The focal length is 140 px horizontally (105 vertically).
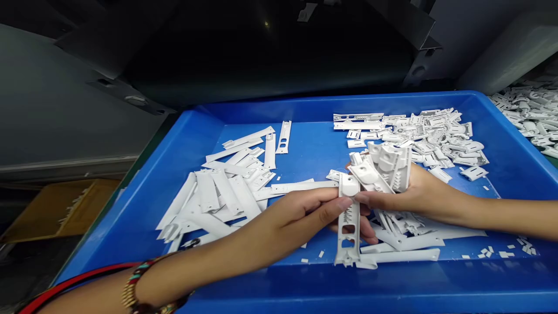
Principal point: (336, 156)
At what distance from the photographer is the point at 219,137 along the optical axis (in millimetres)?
317

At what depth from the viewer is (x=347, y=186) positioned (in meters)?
0.127

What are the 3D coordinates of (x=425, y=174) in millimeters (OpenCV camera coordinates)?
(85, 23, 135)

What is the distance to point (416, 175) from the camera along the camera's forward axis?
0.438 ft

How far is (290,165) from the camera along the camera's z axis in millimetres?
275

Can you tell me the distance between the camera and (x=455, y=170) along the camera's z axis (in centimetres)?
26.4

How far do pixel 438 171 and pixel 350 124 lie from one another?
7.91 inches

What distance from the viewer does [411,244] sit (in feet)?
0.605

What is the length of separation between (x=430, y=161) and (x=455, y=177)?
0.058m

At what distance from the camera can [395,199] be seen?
0.114m

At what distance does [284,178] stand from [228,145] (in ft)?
0.517

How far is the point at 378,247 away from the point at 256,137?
1.098 ft

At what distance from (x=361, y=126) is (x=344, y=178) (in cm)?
21.3

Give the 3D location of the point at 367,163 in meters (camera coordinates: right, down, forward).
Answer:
(0.027, 0.008, 0.120)

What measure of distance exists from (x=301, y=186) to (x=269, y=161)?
104 mm

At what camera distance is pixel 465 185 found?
24.8cm

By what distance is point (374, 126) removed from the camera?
30.5cm

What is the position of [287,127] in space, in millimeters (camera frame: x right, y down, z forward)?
(-110, -86, 321)
